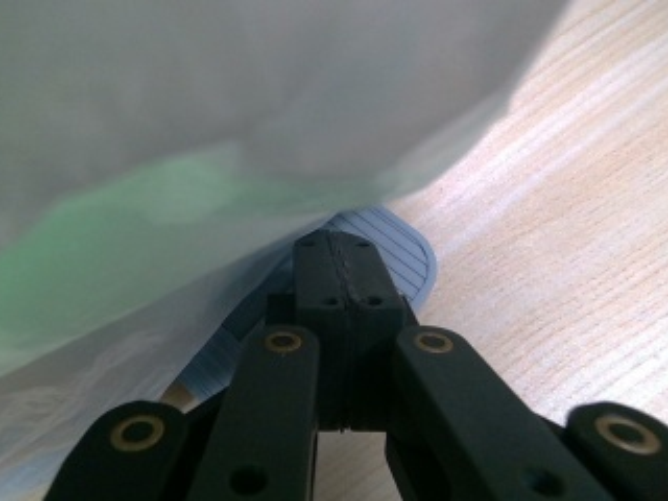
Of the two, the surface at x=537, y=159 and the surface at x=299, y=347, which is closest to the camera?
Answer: the surface at x=299, y=347
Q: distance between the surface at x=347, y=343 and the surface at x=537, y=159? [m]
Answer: 0.097 meters
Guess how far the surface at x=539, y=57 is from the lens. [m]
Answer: 0.154 meters
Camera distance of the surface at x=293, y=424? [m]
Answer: 0.053 meters
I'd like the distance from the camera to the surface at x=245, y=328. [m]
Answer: 0.100 meters
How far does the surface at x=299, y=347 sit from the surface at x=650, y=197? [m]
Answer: 0.118 meters
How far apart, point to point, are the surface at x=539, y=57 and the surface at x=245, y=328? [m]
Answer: 0.131 meters
